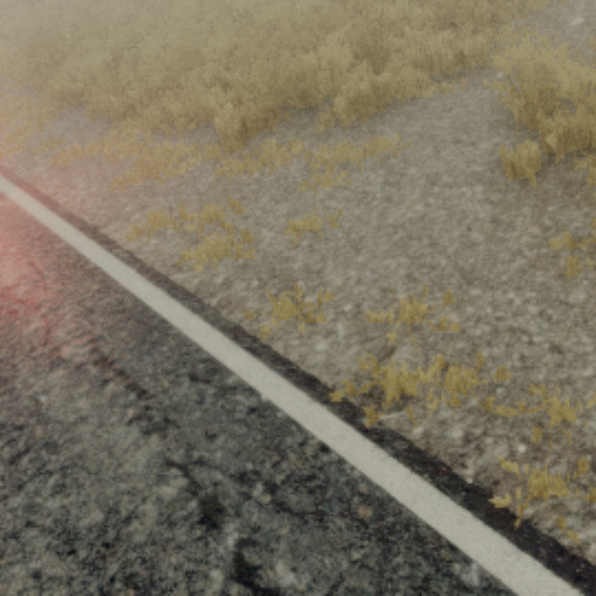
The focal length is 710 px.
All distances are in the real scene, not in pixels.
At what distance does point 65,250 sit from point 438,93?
416 centimetres

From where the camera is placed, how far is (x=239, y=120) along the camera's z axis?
756cm

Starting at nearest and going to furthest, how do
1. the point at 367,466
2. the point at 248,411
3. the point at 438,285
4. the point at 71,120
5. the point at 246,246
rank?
the point at 367,466 → the point at 248,411 → the point at 438,285 → the point at 246,246 → the point at 71,120

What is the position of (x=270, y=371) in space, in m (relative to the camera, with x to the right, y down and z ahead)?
(-0.17, 0.44, 4.34)

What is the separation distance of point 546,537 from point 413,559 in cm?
58

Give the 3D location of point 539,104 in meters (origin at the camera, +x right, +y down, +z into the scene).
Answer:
(2.04, -1.64, 5.86)

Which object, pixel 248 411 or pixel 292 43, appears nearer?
pixel 248 411

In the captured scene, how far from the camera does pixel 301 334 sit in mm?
4729

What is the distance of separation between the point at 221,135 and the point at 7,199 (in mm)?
2638

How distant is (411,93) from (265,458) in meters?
4.89

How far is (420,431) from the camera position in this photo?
12.4 ft

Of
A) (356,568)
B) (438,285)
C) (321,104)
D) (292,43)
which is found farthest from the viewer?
(292,43)

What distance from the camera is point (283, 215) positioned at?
614 centimetres

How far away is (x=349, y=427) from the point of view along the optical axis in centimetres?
381

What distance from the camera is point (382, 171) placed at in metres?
6.22

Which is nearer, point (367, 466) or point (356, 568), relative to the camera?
point (356, 568)

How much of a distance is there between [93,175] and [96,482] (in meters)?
5.15

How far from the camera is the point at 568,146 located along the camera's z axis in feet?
18.1

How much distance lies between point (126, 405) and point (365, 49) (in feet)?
19.0

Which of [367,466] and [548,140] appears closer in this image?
[367,466]

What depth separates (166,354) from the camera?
15.6ft

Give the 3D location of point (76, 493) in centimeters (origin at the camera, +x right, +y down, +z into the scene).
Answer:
(-121, 106, 394)

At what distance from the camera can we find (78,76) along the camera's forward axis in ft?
35.7
